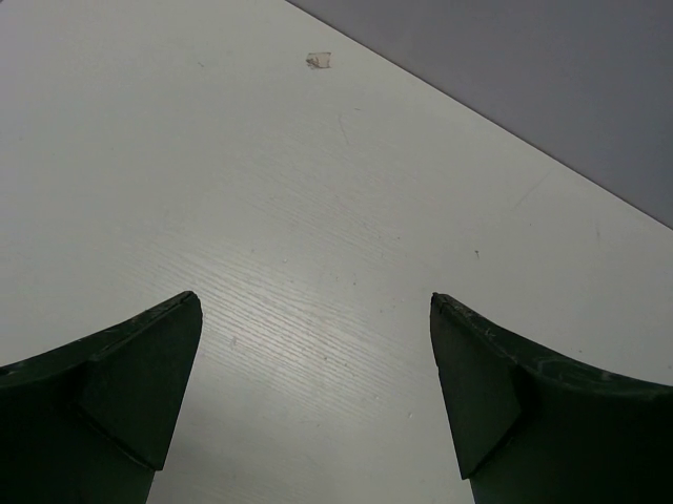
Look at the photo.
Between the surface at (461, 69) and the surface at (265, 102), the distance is 214 millimetres.
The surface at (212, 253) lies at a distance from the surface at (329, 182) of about 132 millimetres.
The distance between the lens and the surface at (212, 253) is 354 millimetres.
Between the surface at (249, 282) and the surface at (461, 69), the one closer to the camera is the surface at (249, 282).
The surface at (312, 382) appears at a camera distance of 347 millimetres.
